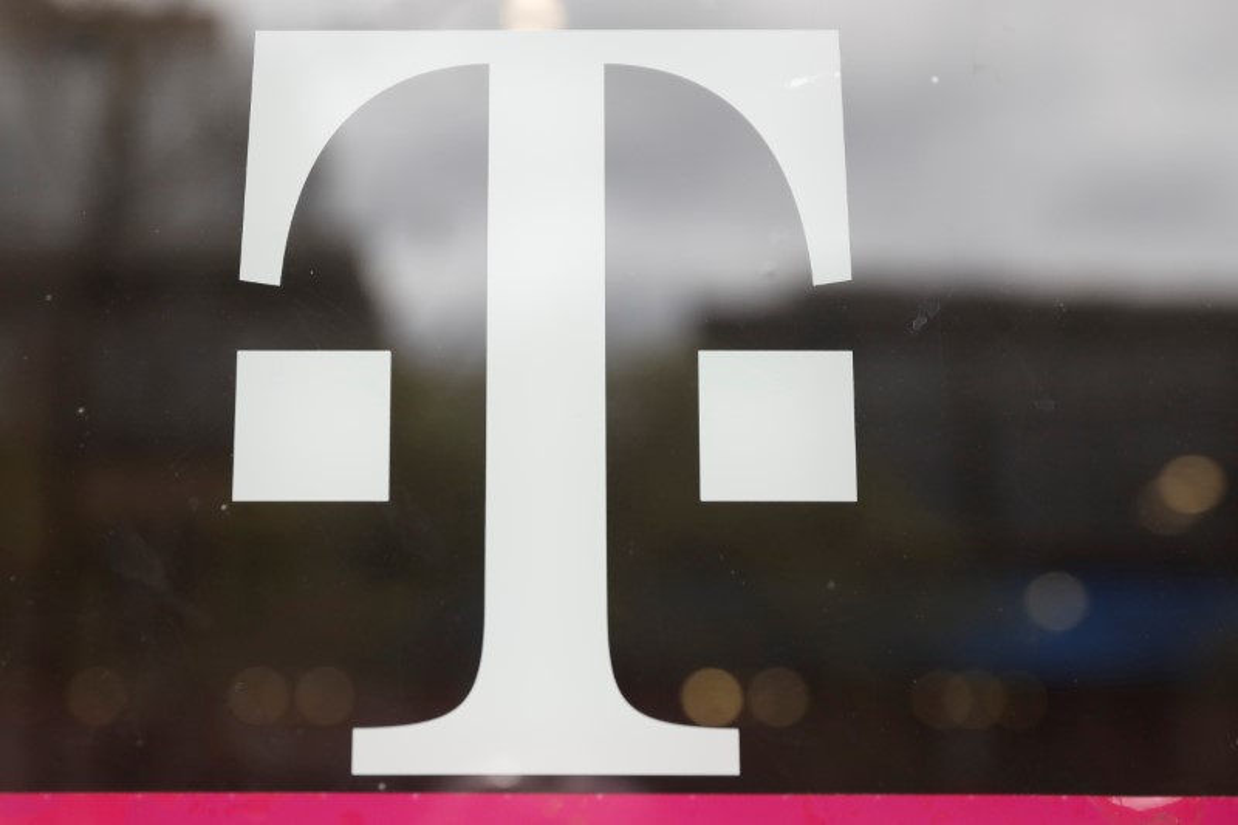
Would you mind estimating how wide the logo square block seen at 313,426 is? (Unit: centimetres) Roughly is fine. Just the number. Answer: 6
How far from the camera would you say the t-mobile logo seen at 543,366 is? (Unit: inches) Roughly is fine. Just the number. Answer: 20
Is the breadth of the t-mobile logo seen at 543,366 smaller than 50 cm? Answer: Yes
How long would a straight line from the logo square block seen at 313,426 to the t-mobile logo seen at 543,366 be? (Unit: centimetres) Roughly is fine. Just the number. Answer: 10
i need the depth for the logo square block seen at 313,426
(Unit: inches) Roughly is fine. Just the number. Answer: 20
